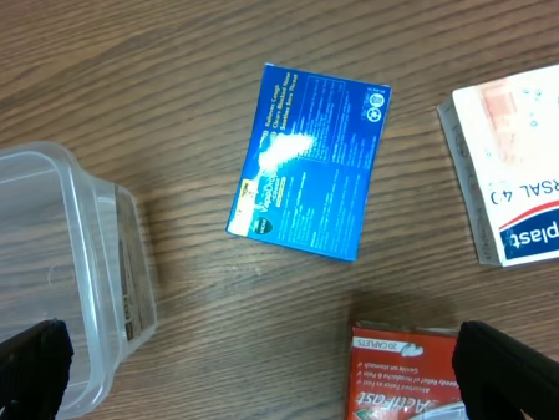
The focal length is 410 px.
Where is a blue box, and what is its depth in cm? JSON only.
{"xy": [323, 111], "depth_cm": 25.4}
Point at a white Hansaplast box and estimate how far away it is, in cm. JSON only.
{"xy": [552, 202], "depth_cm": 22.6}
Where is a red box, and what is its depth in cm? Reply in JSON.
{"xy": [402, 381], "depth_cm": 23.0}
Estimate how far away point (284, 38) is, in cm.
29.2
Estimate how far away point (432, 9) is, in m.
0.28
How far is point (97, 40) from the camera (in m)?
0.31
